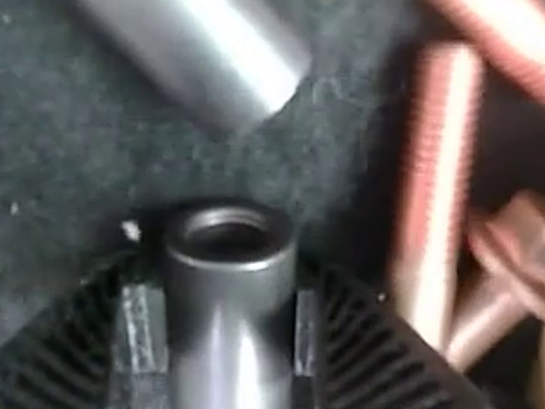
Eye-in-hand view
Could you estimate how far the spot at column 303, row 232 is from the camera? Approximately 13.7 centimeters
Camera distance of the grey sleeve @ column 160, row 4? Approximately 10.1 centimeters
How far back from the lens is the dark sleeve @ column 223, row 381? Approximately 11.9 centimeters
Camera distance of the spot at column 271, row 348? Approximately 12.0 centimeters
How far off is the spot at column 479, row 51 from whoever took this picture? Approximately 12.3 centimeters
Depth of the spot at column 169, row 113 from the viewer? Approximately 12.3 centimeters
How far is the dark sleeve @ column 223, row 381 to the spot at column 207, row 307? Approximately 1.3 centimeters
